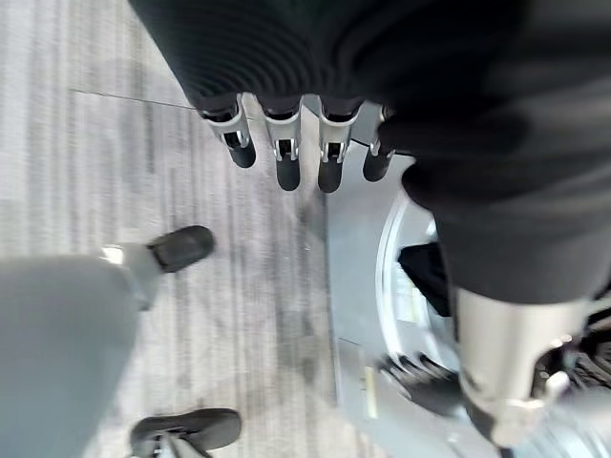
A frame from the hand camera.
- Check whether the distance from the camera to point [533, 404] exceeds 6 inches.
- nope
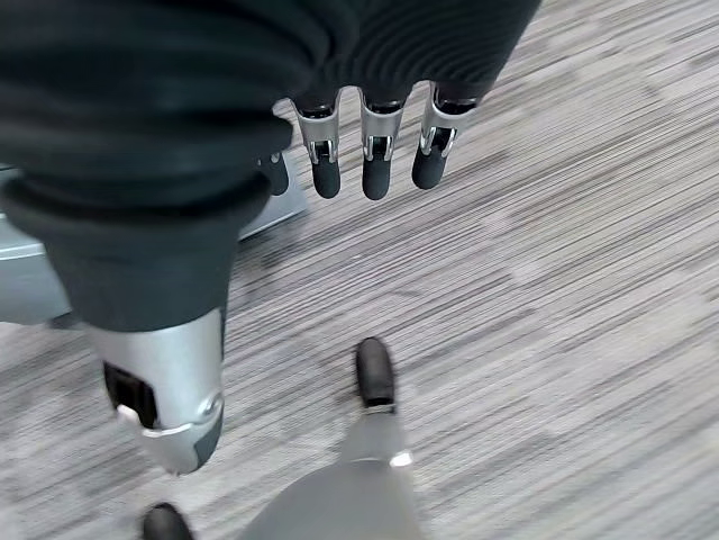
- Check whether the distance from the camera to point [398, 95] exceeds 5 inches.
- nope
